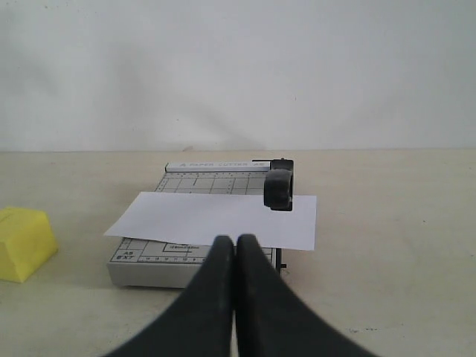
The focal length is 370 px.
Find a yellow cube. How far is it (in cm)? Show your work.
Location: (28, 245)
Opposite edges: (29, 209), (29, 277)
Size in pixels = 277 − 209 = 68 px
Real size ≈ 8.0 cm
Depth = focal length × real size / size in pixels = 370 × 8.0 / 68 = 43.5 cm
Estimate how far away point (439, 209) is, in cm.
49.5
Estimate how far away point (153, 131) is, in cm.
73.2
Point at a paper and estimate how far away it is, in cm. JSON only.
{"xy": [179, 219], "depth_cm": 45.3}
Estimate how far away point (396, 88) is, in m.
0.624
